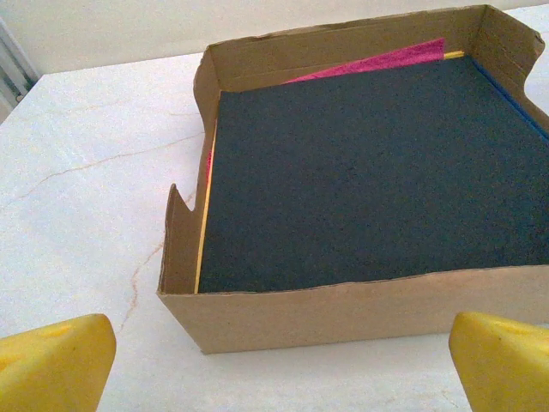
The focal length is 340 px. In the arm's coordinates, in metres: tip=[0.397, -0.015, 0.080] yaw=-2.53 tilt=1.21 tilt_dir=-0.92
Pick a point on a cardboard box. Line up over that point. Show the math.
Cardboard box: pixel (416, 305)
Spot straight below the gripper: (295, 396)
Gap right in the image ≈ 0.047 m
Gap up in the image ≈ 0.018 m
Image right, in the arm's axes = (cos(yaw), sin(yaw)) = (cos(-2.53), sin(-2.53)) = (-0.819, -0.574)
Image up, in the arm's axes = (-sin(yaw), cos(yaw)) = (0.574, -0.819)
Move = gap right × image right + gap up × image up = 0.047 × (-0.819, -0.574) + 0.018 × (0.574, -0.819) = (-0.028, -0.042) m
New position = tip + move = (0.397, -0.015) + (-0.028, -0.042) = (0.369, -0.057) m
Length of the move = √((-0.028)² + (-0.042)²) = 0.050 m
Lined up before the move (within 0.02 m)? 0.050 ≥ 0.02, so no
